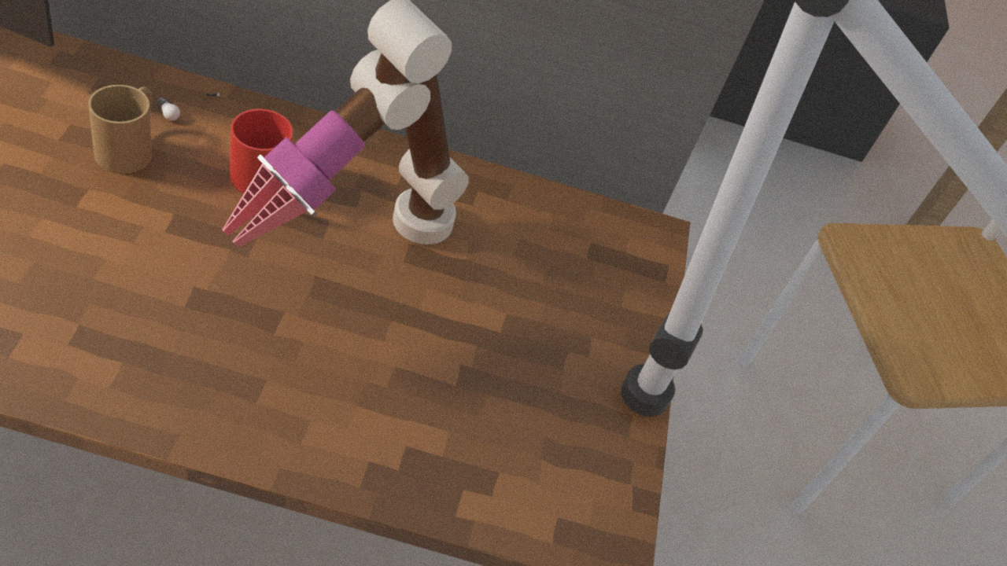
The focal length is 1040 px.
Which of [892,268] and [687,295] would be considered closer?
[687,295]

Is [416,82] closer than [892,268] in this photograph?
Yes

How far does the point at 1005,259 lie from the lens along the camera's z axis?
2.171 m

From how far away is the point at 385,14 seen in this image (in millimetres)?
1210

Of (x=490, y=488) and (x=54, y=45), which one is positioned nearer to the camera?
(x=490, y=488)

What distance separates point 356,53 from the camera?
1911 mm

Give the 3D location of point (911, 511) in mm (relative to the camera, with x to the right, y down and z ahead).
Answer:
(894, 501, 2276)

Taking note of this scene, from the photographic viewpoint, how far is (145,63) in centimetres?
165.0

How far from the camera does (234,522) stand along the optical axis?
1.930 metres

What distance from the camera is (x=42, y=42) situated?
1478mm

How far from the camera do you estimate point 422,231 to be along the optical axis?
150.4 centimetres

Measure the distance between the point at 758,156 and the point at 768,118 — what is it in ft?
0.158

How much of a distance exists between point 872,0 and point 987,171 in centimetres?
19.6

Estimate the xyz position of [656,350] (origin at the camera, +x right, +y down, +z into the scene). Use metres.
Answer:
(0.195, 0.086, 1.324)

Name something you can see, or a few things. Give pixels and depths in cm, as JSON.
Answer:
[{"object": "mug", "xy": [121, 137], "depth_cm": 144.2}]

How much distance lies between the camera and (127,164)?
4.864ft

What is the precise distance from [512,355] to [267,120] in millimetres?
498

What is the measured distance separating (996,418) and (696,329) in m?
1.560
